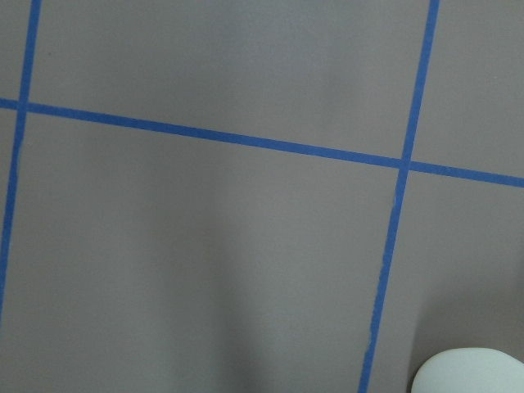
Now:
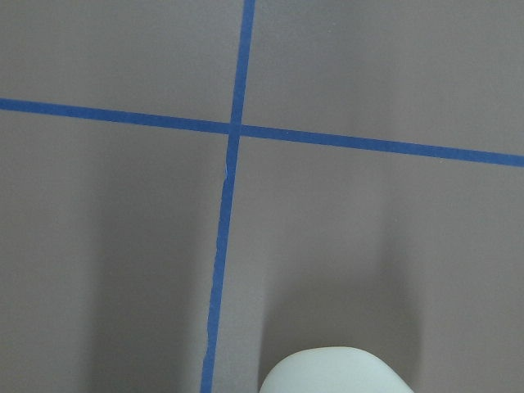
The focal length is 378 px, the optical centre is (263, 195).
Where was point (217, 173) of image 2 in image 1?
[386, 201]
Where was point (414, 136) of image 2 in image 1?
out of view
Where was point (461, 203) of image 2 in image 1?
out of view
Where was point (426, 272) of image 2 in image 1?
out of view
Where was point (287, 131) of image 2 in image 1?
[450, 168]
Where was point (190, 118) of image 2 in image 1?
[366, 153]
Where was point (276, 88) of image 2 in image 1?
[443, 130]
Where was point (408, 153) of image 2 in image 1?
out of view
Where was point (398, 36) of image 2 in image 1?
out of view
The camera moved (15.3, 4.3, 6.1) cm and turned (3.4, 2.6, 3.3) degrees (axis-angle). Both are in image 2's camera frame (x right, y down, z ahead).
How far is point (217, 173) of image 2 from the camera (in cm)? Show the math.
In image 1: (386, 201)
Lens distortion: small
With the camera's turn undone = (386, 201) rotated by (-3.4, -2.6, -3.3) degrees = (368, 217)
Shift in x = 368 - 217 = 151 px
Pixels from centre = 368 - 263 = 105 px
Depth = (focal length · move right - pixels from centre · move ahead) / shift = (378 · 15.3 - 105 · 6.1) / 151 = (5783.4 - 640.5) / 151 = 5142.9 / 151 = 34.1 cm
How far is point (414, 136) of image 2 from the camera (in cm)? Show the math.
In image 1: out of view, so can't triangulate
Estimated depth ≈ 34.4 cm
